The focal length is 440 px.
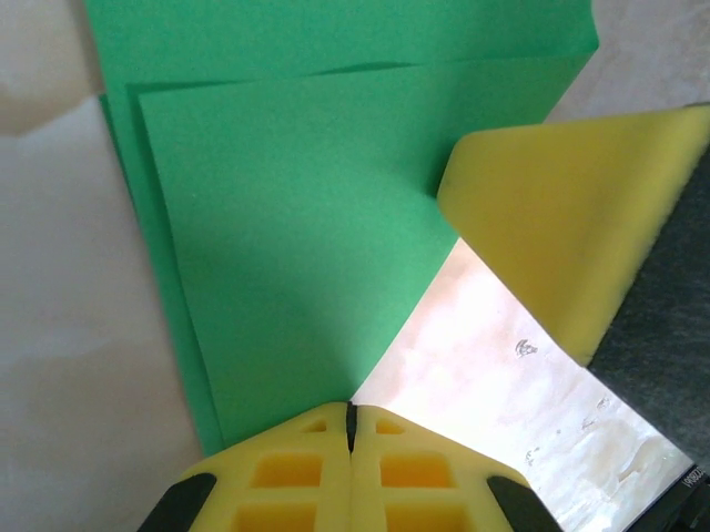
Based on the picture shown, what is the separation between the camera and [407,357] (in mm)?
100

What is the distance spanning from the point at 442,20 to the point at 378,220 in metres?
0.035

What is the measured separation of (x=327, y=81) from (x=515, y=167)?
0.104ft

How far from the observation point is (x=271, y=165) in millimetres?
66

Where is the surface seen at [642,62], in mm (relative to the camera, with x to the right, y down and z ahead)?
(75, -53, 110)

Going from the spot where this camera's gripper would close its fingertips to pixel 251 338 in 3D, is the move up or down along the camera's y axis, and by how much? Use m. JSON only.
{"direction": "up", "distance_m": 0.022}

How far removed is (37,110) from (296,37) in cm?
3.4

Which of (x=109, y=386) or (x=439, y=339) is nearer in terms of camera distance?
(x=109, y=386)

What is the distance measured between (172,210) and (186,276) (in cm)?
1.0

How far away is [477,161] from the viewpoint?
7.4cm

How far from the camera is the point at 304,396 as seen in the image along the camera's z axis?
86mm

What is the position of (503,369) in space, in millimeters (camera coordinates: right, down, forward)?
(45, 29, 125)

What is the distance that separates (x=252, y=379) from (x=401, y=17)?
6.6 cm

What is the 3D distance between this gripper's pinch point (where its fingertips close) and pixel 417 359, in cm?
2.2

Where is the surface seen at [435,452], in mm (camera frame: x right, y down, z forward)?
(14, 30, 71)

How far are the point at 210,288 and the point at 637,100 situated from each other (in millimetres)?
119

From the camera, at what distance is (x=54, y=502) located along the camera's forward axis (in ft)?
0.217

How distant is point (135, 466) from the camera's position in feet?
0.234

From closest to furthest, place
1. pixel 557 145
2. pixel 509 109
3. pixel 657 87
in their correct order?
pixel 557 145 < pixel 509 109 < pixel 657 87

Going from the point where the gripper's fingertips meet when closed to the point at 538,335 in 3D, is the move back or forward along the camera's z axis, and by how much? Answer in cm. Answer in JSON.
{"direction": "forward", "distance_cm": 3.5}

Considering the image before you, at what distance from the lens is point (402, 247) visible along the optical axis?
0.282ft

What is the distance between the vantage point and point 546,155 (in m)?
0.063

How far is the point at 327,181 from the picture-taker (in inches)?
2.82

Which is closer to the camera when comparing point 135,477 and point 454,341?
point 135,477

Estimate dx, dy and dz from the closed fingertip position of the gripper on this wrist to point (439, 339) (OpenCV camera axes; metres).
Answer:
(0.021, -0.018, 0.010)

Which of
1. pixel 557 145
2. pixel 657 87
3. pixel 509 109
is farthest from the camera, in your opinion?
pixel 657 87

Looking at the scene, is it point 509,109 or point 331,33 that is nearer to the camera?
point 331,33
